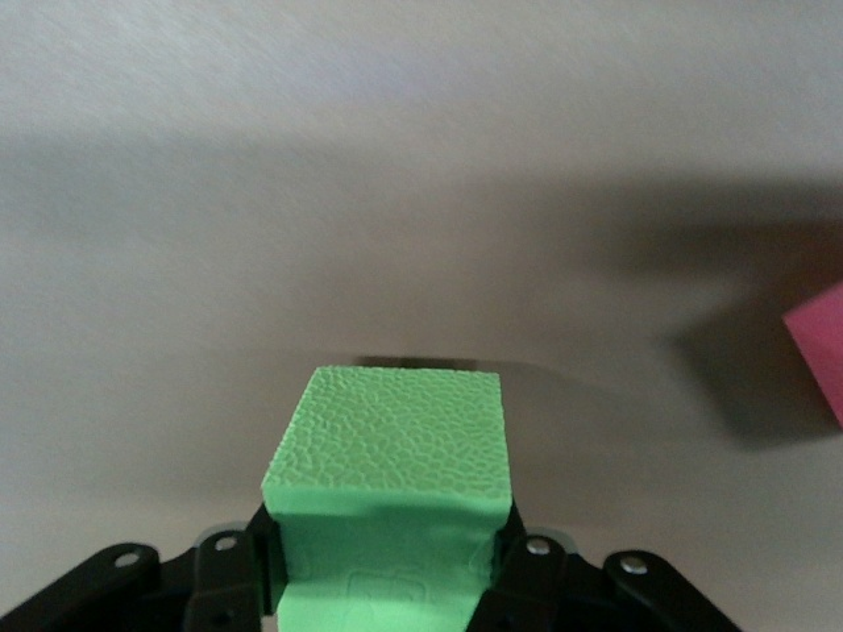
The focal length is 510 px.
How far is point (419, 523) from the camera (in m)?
0.121
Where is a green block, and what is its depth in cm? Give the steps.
Location: (387, 493)
Opposite edges: (265, 499), (511, 499)
Span in the image = 511 − 265 = 246 px
Real span ≈ 5.9 cm
Distance = focal length × real span / span in the image = 510 × 5.9 / 246 = 12.2 cm
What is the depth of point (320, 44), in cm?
15.2
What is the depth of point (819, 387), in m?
0.186
